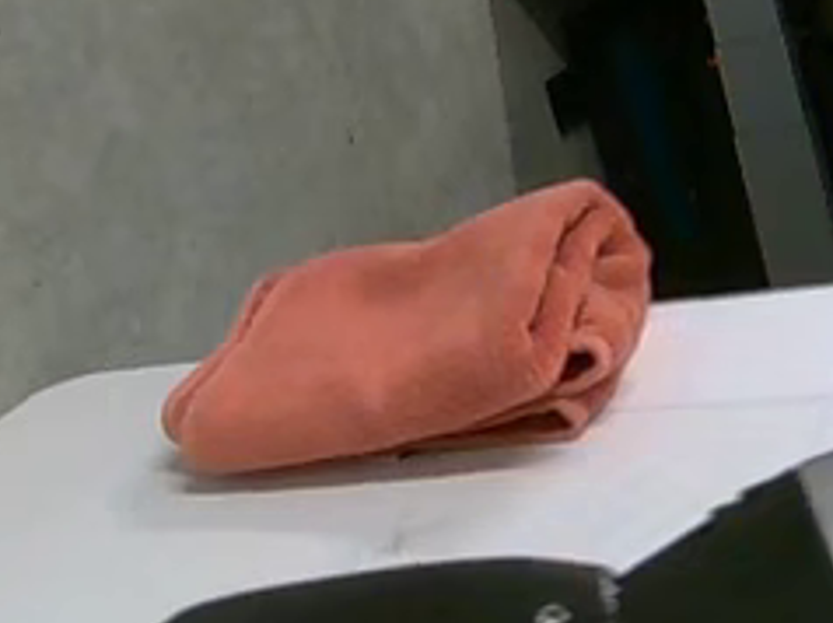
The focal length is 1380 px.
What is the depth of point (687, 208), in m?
1.904
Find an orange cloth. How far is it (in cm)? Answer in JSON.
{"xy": [428, 330], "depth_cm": 63.6}
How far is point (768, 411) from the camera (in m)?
0.577
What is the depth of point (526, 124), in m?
1.775
